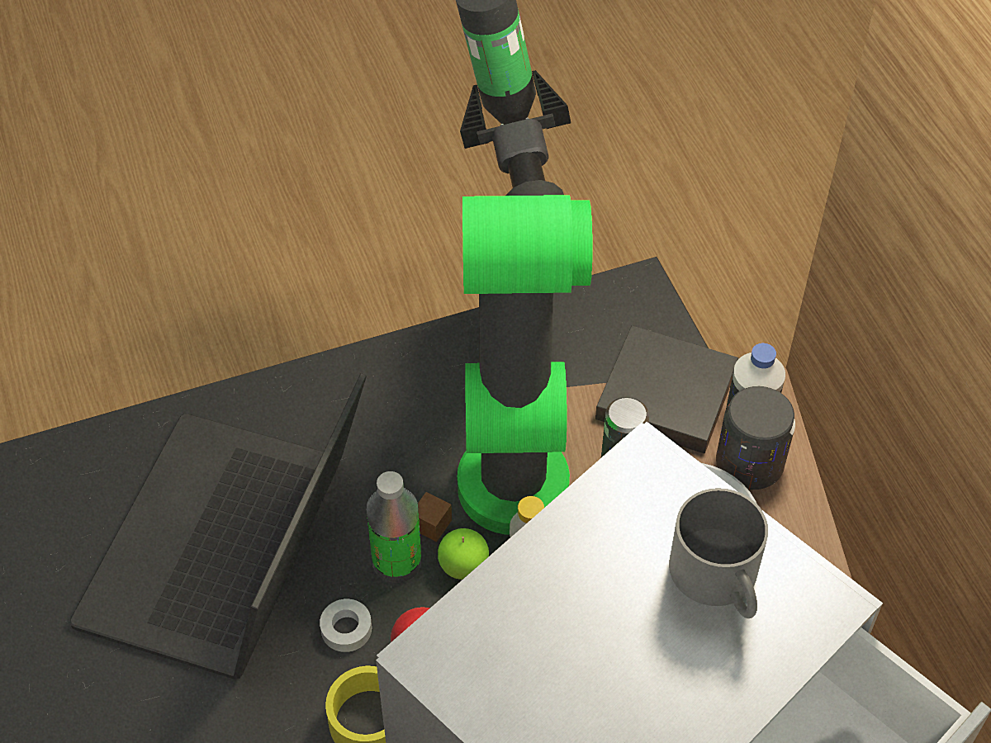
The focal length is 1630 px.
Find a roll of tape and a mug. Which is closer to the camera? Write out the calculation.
Roll of tape: pixel (349, 638), depth: about 190.6 cm
Mug: pixel (719, 540), depth: about 162.6 cm
Compare the depths: 162.6 < 190.6
Closer to the camera: mug
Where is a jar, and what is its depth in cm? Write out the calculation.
Position in the image: (756, 437)
Edge pixels: (722, 429), (789, 446)
Size in pixels = sqrt((789 - 722)^2 + (446 - 429)^2) = 69 px
Physical size: about 8.4 cm
Depth = focal length * physical size / size in pixels = 1630 * 8.4 / 69 = 198.4 cm
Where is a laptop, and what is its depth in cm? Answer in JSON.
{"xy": [211, 542], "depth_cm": 199.0}
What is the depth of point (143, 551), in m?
1.984
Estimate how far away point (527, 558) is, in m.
1.618
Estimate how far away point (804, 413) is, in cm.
264.9
